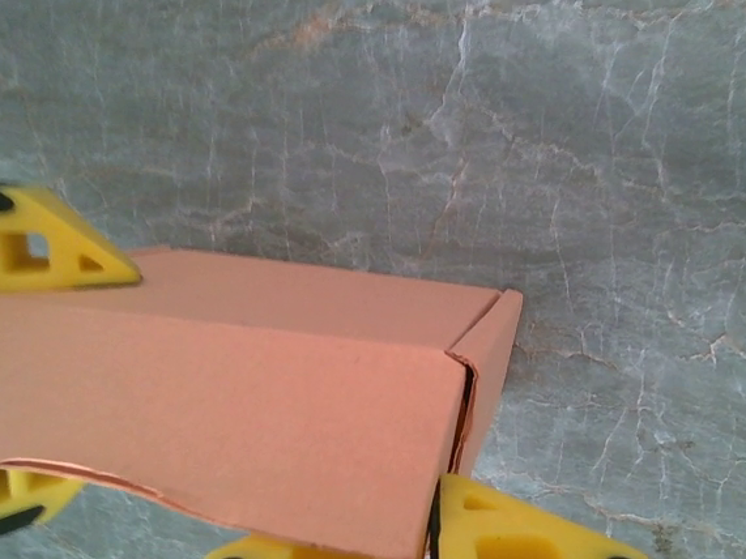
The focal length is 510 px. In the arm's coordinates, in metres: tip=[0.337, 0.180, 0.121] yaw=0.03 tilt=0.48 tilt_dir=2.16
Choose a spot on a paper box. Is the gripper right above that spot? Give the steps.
Paper box: pixel (289, 401)
Going straight down, the gripper lands at: (498, 387)
Gap right in the image: about -0.022 m
Gap up in the image: about 0.020 m (measured in the arm's xy plane; from this camera angle, the point appears below the landing spot)
Image right, in the arm's axes = (cos(yaw), sin(yaw)) = (cos(0.03), sin(0.03)) = (1.000, 0.030)
Image up, in the arm's axes = (-sin(yaw), cos(yaw)) = (-0.030, 1.000)
Move = gap right * image right + gap up * image up = -0.022 * (1.000, 0.030) + 0.020 * (-0.030, 1.000) = (-0.023, 0.019) m
Target = tip + move = (0.337, 0.180) + (-0.023, 0.019) = (0.314, 0.199) m
Distance to move = sqrt((-0.023)^2 + 0.019^2) = 0.030 m
Lined up (within 0.02 m)? 0.030 >= 0.02, so no
